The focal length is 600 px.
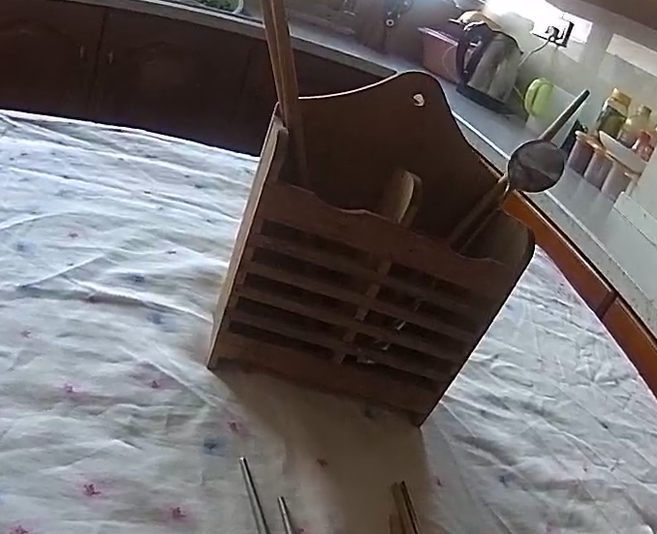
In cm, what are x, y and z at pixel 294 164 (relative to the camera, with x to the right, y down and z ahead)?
(-1.6, -5.2, 30.1)

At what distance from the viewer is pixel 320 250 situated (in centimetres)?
30.2

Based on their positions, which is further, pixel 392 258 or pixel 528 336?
pixel 528 336

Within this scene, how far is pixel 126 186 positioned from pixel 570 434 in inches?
16.30

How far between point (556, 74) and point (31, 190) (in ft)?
5.591

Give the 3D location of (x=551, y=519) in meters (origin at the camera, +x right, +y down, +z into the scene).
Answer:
(0.150, 0.149, 0.340)

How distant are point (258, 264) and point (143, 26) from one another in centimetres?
118.8

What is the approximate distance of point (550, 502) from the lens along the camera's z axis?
353mm

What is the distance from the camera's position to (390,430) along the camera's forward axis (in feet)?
1.137

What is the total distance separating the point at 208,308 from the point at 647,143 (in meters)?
1.278

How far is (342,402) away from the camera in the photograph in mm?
350

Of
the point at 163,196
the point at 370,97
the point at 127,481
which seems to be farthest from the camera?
the point at 163,196

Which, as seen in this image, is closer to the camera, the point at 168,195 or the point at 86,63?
the point at 168,195

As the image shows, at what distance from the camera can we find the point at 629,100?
1390mm

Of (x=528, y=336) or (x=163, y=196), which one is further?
(x=528, y=336)

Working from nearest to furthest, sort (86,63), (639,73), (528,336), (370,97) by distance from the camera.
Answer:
1. (370,97)
2. (528,336)
3. (86,63)
4. (639,73)

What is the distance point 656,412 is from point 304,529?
458 millimetres

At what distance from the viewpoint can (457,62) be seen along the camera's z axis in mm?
1590

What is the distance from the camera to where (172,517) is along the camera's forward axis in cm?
23.4

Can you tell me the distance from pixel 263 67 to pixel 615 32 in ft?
3.337

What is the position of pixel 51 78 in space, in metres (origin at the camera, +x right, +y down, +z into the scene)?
(-0.626, -0.478, 1.281)

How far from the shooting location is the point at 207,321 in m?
0.366

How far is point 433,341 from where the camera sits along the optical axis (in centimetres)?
33.7
